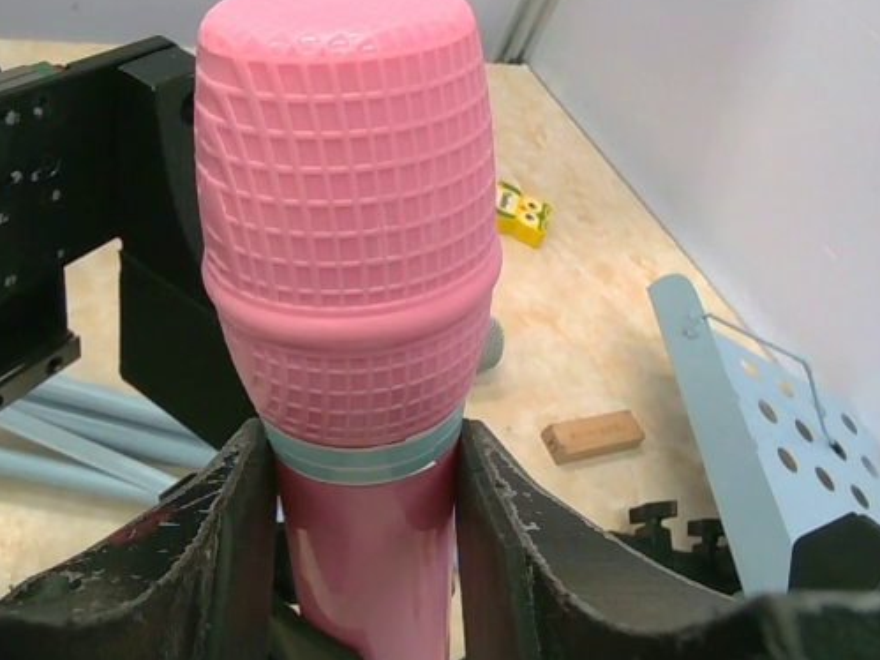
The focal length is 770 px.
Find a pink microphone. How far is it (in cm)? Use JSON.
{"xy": [343, 96], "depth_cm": 8.8}
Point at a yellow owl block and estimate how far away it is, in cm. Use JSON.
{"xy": [524, 212], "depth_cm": 67.2}
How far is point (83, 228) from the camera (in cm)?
18.2
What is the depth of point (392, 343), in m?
0.104
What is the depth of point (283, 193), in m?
0.094
